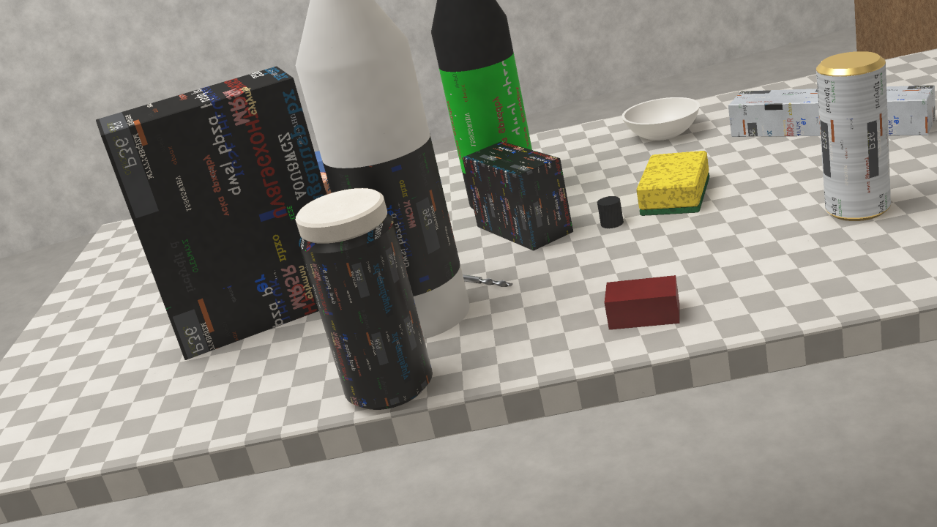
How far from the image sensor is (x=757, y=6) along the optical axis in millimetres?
3704

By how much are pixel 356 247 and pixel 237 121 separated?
0.216 metres

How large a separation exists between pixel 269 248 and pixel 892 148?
0.598 metres

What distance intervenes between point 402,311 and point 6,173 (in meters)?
3.005

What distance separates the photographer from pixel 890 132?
1023mm

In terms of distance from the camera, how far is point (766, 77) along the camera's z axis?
3491mm

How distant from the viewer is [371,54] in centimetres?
75.1

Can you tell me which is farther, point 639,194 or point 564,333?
point 639,194

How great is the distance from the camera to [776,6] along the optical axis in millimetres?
3721

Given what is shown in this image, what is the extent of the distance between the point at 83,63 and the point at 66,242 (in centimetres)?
60.4

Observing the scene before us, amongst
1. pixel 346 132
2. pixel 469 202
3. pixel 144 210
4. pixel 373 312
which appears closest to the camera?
pixel 373 312

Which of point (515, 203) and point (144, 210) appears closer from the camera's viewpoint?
point (144, 210)

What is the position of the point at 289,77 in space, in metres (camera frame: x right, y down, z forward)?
(-0.148, -0.154, 0.855)

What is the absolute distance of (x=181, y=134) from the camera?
836 mm

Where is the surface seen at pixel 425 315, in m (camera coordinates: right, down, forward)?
(-0.035, 0.042, 0.837)

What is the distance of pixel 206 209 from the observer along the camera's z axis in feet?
2.833

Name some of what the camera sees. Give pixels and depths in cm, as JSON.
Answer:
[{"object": "box", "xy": [804, 112], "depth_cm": 105.8}, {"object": "sponge", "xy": [673, 184], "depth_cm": 95.4}]

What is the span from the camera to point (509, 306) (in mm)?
866
